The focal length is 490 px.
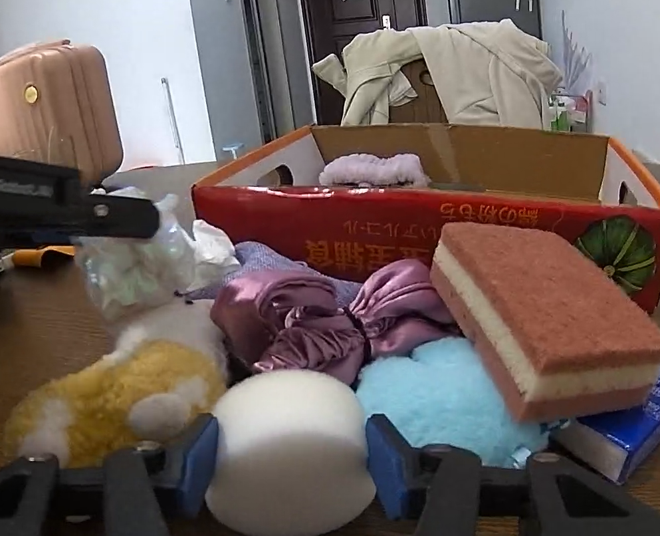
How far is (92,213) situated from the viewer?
171mm

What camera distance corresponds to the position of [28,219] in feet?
0.474

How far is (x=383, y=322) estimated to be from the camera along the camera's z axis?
0.761 ft

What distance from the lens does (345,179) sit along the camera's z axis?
1.529 ft

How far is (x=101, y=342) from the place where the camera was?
0.301m

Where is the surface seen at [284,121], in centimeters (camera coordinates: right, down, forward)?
(-38.4, -127.8, 416.4)

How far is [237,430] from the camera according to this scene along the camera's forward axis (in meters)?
0.121

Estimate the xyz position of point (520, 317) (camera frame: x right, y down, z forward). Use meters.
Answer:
(0.067, 0.016, 0.165)

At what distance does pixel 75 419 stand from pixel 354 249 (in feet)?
0.669

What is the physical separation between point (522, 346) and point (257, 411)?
0.092 meters

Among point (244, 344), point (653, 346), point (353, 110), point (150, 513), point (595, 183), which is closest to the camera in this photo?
point (150, 513)

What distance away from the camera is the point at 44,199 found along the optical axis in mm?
147

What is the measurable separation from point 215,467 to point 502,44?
45.26 inches

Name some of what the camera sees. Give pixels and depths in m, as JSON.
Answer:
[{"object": "blue plush", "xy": [444, 402], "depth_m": 0.173}, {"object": "white foam sponge", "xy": [292, 421], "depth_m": 0.121}, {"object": "pink layered sponge", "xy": [544, 315], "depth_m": 0.165}, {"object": "puff", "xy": [132, 268], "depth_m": 0.212}, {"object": "blue tissue pack", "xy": [637, 421], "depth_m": 0.164}, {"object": "yellow plush", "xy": [119, 402], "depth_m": 0.165}]

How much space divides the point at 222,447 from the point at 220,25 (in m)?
3.274

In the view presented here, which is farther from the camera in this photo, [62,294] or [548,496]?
[62,294]

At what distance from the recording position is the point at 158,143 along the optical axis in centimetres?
291.5

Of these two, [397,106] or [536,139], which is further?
[397,106]
